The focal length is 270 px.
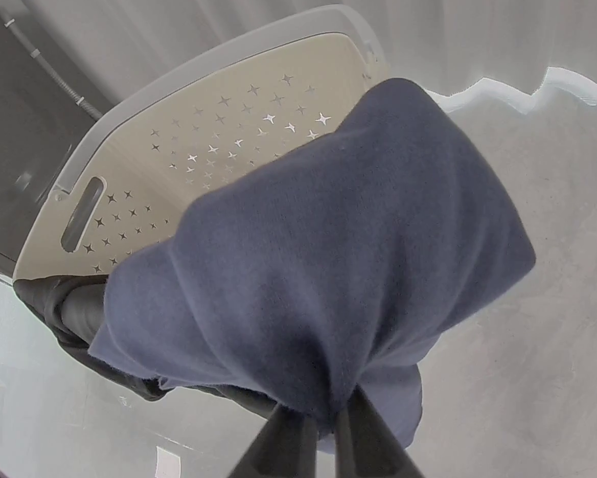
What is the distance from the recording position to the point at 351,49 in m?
0.193

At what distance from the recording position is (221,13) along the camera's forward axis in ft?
1.545

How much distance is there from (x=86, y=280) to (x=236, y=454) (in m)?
0.375

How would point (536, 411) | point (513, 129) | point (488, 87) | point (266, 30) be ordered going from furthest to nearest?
1. point (488, 87)
2. point (513, 129)
3. point (536, 411)
4. point (266, 30)

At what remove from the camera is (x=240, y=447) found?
371mm

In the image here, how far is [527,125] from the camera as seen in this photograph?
43.8 centimetres

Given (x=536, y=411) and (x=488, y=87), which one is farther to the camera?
(x=488, y=87)

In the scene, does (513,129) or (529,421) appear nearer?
(529,421)

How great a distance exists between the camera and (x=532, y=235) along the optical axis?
0.346 metres

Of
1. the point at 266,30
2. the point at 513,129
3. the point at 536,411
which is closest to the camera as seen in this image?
the point at 266,30

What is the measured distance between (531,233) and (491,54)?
16.59 inches

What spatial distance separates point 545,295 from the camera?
0.978 feet

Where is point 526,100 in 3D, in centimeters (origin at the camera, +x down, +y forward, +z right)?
(-33.6, 45.8, 54.5)

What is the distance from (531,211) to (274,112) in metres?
0.454

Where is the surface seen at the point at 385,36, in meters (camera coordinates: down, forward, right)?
(-0.411, 0.434, 0.168)

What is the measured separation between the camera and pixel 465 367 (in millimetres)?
309

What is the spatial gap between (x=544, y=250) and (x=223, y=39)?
31.53 inches

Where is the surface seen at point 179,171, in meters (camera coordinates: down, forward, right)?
(-0.104, 0.392, -0.187)

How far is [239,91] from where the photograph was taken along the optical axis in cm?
26.7

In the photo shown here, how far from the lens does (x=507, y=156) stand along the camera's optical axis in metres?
0.429

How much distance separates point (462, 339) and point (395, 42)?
57.5cm

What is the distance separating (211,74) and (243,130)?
0.266ft

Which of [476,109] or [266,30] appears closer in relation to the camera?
[266,30]
